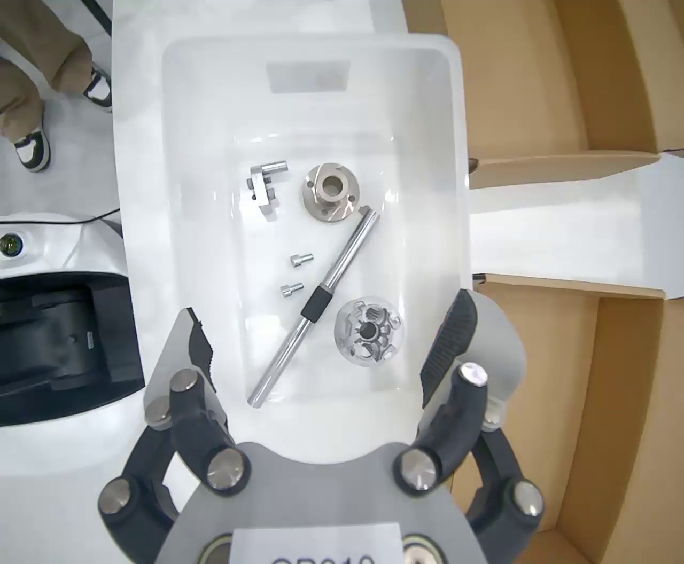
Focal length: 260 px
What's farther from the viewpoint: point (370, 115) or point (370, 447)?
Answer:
It's point (370, 447).
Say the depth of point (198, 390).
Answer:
The camera is 7.6 centimeters from point (198, 390).
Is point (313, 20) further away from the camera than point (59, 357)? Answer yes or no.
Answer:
no
